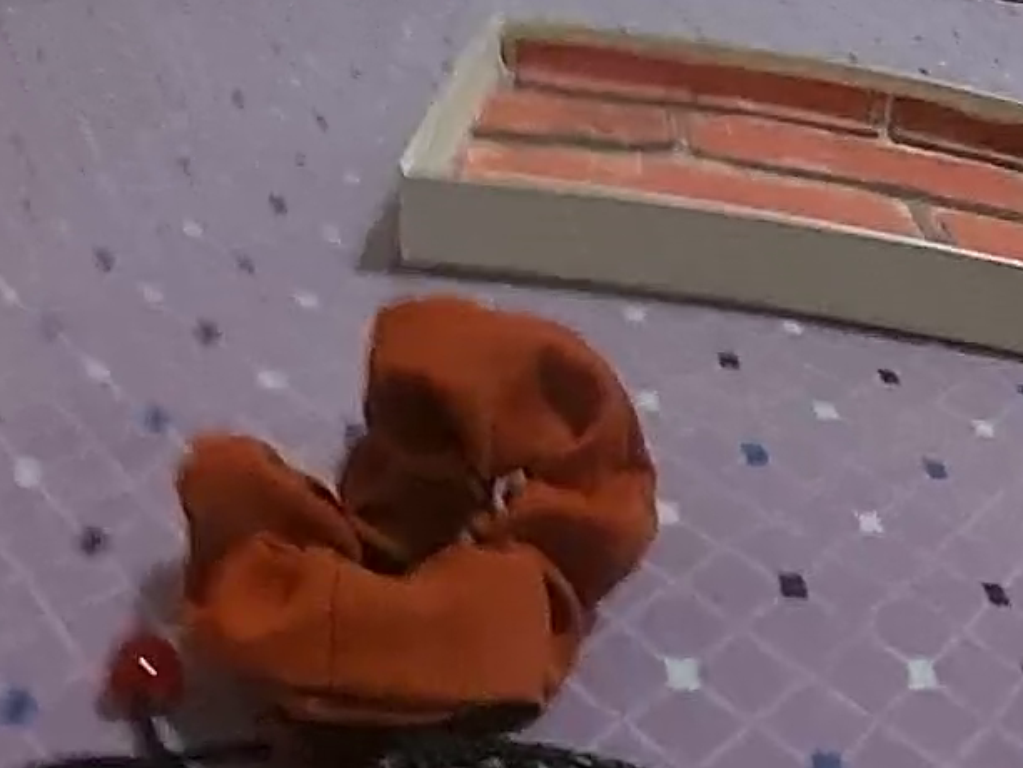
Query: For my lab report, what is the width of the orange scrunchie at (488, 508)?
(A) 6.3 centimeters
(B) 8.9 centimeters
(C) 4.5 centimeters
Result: (B)
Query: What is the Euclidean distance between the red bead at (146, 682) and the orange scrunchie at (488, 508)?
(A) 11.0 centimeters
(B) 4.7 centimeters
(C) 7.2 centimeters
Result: (C)
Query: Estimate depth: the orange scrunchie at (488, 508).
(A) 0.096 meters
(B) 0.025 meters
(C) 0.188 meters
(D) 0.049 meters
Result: (C)
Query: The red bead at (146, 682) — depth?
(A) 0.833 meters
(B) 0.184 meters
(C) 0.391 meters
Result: (B)
